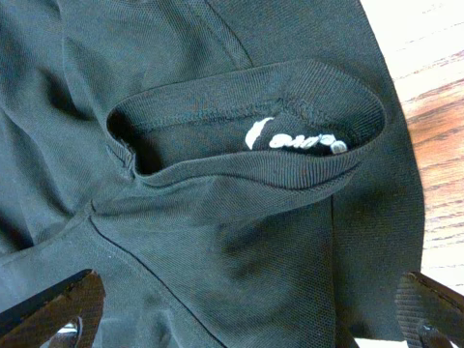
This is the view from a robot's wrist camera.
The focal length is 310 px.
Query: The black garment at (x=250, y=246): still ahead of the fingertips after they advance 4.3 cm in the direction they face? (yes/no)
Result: Yes
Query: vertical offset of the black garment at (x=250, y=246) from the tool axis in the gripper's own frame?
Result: 3.5 cm down
